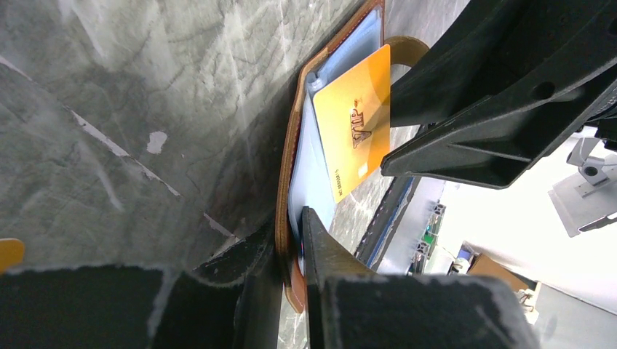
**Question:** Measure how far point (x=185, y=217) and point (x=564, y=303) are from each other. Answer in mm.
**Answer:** about 2942 mm

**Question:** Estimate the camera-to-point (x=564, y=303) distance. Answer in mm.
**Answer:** about 2207 mm

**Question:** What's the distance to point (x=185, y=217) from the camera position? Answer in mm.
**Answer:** about 115 mm

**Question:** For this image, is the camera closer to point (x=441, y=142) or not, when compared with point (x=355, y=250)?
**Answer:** yes

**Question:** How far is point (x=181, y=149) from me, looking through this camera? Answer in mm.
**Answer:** about 103 mm

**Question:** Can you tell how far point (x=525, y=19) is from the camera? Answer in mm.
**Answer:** about 164 mm

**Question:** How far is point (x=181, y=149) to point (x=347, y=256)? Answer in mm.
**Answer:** about 63 mm

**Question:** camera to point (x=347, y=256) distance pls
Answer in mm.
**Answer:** about 88 mm

